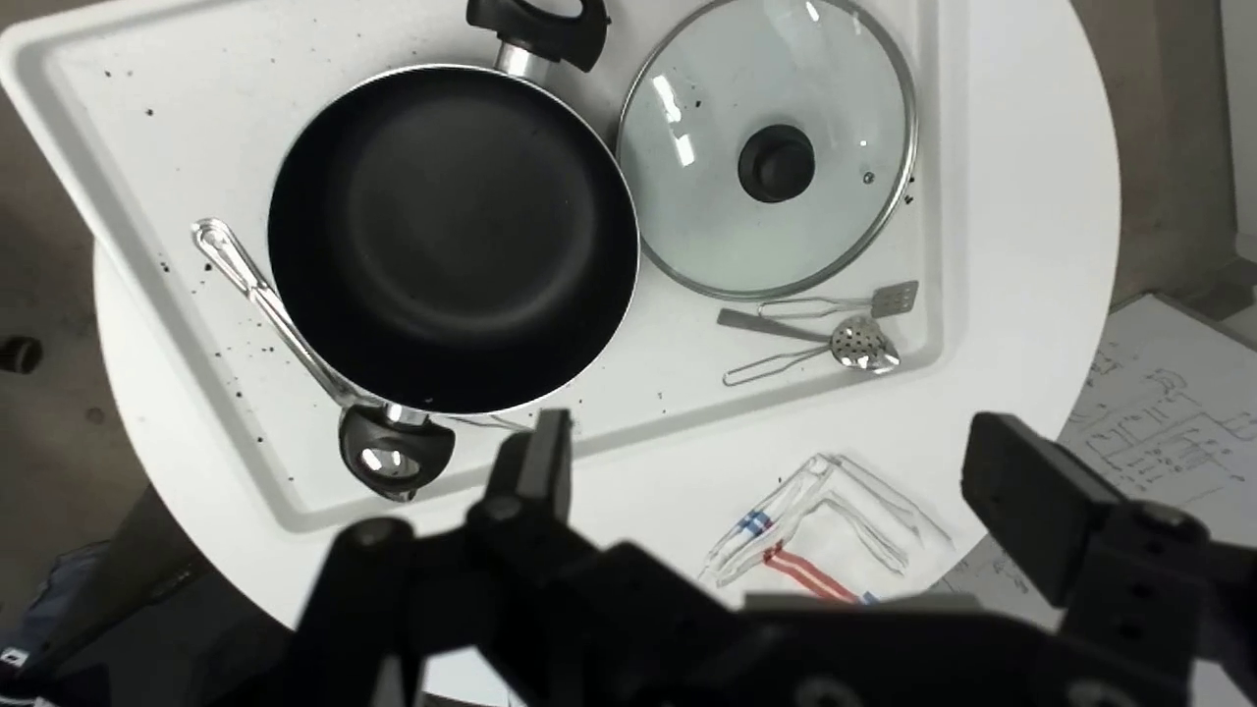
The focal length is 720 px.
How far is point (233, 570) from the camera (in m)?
0.707
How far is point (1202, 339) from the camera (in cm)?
144.2
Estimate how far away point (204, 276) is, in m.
0.575
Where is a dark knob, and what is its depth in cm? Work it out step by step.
Position in the image: (779, 158)
Edges: (738, 163), (814, 163)
Size in pixels = 814 - 738 = 76 px
True size ≈ 5.8 cm
Distance = focal length × true size / size in pixels = 720 × 5.8 / 76 = 54.9 cm
